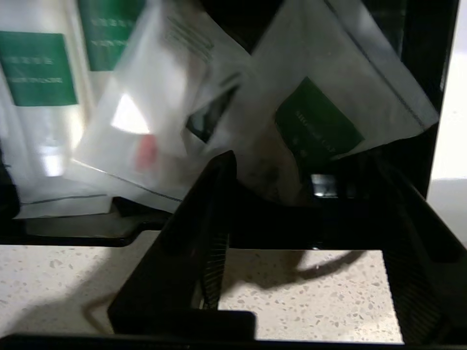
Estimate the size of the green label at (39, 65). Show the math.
Actual size ≈ 2.5 cm
Edges: (4, 73), (67, 59)
Size in pixels = √((67 − 4)² + (73 − 59)²) = 65 px
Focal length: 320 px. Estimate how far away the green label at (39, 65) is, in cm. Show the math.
Distance = focal length × actual size ÷ size in pixels = 320 × 2.5 ÷ 65 = 12.3 cm
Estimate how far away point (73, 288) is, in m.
0.214
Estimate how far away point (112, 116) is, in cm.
14.1
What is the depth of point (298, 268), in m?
0.201
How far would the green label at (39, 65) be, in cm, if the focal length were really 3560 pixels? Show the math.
Distance = focal length × actual size ÷ size in pixels = 3560 × 2.5 ÷ 65 = 136.9 cm
